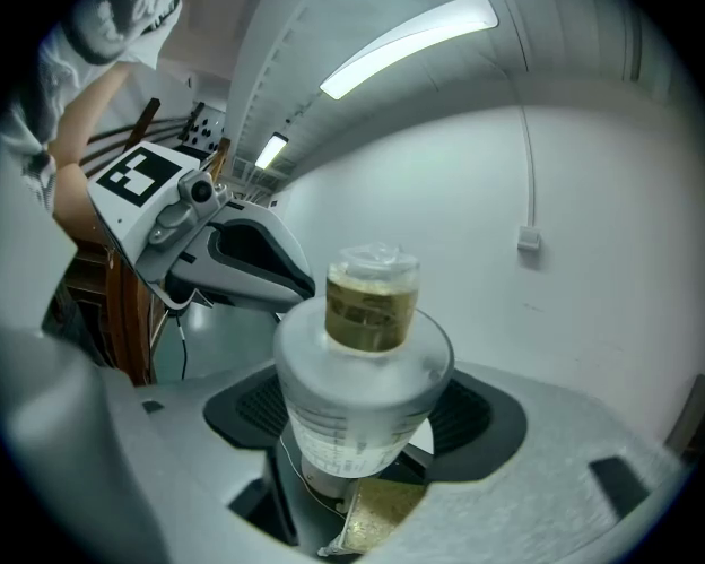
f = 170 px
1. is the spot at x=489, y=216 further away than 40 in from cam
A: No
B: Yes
A
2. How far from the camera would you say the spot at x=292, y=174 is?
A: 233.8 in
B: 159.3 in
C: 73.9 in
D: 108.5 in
D
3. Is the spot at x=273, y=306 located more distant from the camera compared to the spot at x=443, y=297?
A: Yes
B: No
B
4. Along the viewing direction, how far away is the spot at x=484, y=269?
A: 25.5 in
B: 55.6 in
A
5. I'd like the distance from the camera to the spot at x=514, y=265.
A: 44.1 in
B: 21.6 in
B
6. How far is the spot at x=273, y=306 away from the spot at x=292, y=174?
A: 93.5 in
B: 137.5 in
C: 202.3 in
B
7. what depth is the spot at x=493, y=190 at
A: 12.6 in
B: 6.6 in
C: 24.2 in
C
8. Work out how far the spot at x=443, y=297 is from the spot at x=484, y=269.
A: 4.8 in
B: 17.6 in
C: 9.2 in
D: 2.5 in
C
